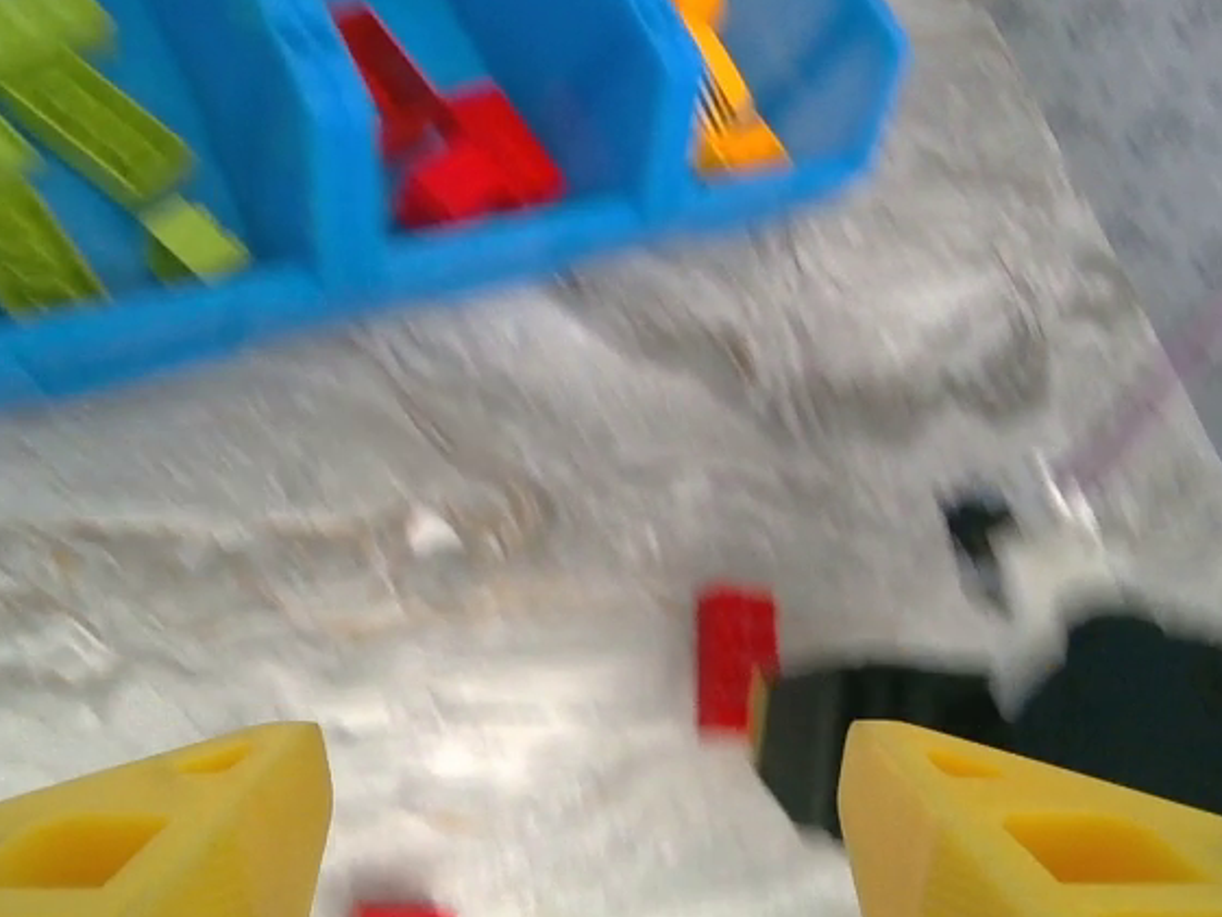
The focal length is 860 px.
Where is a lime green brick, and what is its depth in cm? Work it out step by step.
Location: (66, 103)
Opposite edges: (67, 159), (122, 92)
Apparent size = √((122 - 67)² + (159 - 92)²) = 87 px
Actual size ≈ 3.6 cm
Depth = focal length · actual size / apparent size = 860 · 3.6 / 87 = 35.6 cm
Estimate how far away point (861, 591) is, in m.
0.438
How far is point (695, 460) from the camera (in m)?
0.425
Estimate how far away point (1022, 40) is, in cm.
76.5
